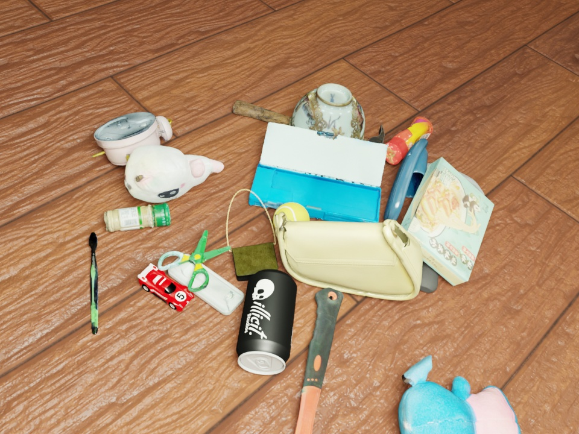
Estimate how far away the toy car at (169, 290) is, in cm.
89.1
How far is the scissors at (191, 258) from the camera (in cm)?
91.4
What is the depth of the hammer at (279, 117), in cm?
118.8
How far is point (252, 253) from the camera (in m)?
0.960
